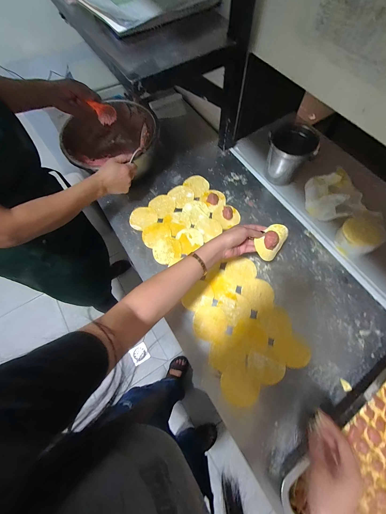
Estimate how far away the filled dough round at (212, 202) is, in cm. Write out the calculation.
Endpoints: (208, 190), (222, 206)
True size ≈ 6.8 cm
Size in the image = √((222 − 208)² + (206 − 190)²) = 21 px
Focal length ≈ 210 px
Distance from the camera = focal length × true size ÷ size in the image = 210 × 6.8 ÷ 21 = 68.0 cm
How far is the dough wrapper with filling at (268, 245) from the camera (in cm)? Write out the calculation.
Endpoints: (283, 224), (260, 257)
True size ≈ 9.0 cm
Size in the image = √((283 − 260)² + (257 − 224)²) = 40 px
Distance from the camera = focal length × true size ÷ size in the image = 210 × 9.0 ÷ 40 = 47.2 cm
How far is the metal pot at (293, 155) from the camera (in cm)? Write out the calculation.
Endpoints: (289, 122), (289, 183)
True size ≈ 19.1 cm
Size in the image = 183 − 122 = 61 px
Distance from the camera = focal length × true size ÷ size in the image = 210 × 19.1 ÷ 61 = 65.8 cm
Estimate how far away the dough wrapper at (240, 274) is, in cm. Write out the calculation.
Endpoints: (224, 272), (256, 272)
True size ≈ 9.0 cm
Size in the image = 256 − 224 = 32 px
Distance from the camera = focal length × true size ÷ size in the image = 210 × 9.0 ÷ 32 = 59.1 cm
